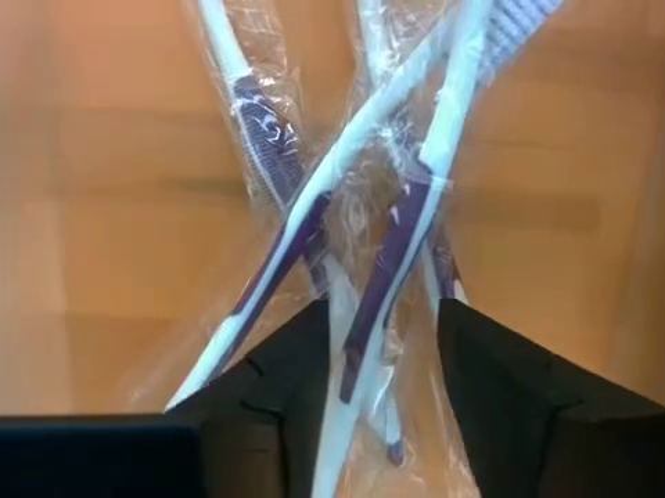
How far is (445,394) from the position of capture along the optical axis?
0.13 metres

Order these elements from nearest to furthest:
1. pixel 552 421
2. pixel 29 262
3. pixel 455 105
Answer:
1. pixel 552 421
2. pixel 455 105
3. pixel 29 262

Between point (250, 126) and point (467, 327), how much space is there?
0.228 feet

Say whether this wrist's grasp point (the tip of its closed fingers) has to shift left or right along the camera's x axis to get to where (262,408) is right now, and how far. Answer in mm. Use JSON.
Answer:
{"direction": "left", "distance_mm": 24}

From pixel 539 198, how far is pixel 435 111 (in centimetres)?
4.2

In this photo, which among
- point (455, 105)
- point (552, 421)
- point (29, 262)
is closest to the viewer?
point (552, 421)

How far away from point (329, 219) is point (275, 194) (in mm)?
15

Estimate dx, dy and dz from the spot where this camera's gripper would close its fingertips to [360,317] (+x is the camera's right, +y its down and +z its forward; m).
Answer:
(-0.008, -0.001, 0.004)

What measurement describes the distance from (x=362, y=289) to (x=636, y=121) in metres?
0.09

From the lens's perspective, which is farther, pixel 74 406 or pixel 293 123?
pixel 74 406

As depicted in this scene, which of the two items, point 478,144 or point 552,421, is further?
point 478,144

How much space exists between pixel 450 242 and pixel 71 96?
4.13 inches

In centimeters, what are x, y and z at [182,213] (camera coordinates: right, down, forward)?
(-4.0, -0.9, 12.2)

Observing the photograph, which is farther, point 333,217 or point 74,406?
point 74,406

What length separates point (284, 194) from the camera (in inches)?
4.48

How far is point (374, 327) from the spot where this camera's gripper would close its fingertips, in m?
0.006

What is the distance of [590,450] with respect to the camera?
0.05 meters

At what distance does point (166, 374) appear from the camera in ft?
0.44

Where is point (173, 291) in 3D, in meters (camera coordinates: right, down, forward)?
(-0.044, 0.012, 0.128)

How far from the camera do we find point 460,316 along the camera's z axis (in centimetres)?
9.4

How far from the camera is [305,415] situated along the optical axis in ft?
0.24

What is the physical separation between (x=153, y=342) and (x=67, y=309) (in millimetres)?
26

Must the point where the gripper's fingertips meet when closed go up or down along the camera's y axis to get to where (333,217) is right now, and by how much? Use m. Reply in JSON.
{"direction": "up", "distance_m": 0.025}

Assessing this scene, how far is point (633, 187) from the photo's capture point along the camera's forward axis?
12.0 cm

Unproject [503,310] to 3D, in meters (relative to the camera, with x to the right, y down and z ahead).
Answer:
(0.049, 0.018, 0.128)

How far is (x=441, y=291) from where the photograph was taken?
0.12m

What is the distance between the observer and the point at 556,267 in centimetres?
12.6
